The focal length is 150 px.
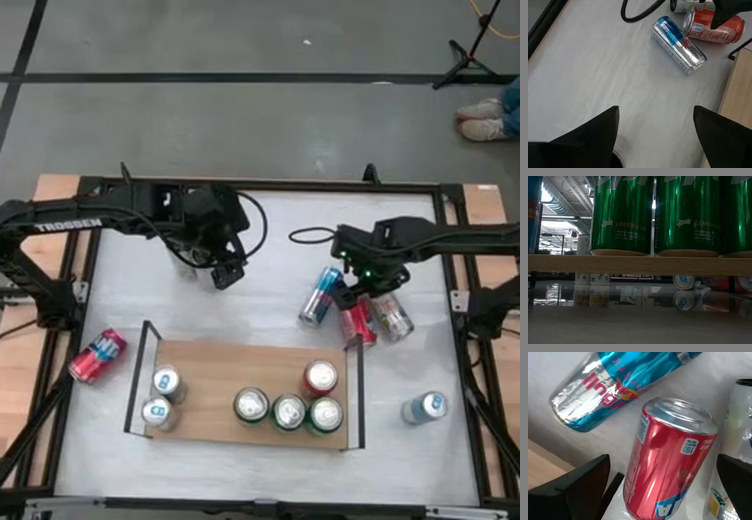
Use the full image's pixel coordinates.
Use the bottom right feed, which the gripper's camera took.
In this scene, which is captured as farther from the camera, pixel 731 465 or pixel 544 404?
pixel 544 404

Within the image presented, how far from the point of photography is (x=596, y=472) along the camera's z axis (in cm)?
8.2

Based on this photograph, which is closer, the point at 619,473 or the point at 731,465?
the point at 731,465

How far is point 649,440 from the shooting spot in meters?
0.112

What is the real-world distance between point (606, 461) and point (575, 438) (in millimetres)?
149

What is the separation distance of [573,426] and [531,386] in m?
0.130

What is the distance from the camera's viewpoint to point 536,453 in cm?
18.7

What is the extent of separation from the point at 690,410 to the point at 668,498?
0.247ft

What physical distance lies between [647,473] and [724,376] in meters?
0.119

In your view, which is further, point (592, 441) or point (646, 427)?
point (592, 441)

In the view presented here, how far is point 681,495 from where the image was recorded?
0.130 meters

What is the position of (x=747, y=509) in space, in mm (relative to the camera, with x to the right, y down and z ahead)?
(59, 41, 78)

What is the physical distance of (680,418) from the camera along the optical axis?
0.104 m

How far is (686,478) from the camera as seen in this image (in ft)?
0.389

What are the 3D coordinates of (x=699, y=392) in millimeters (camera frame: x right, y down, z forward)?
(63, -46, 154)

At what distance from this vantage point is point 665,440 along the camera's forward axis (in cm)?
10.4

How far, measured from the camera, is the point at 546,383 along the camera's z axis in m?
0.205

